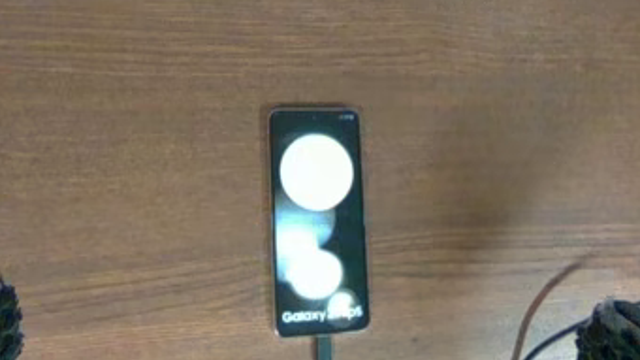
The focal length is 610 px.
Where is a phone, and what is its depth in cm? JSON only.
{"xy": [319, 227], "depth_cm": 45.5}
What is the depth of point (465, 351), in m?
0.471
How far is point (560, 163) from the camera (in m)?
0.521
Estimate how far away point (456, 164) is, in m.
0.498
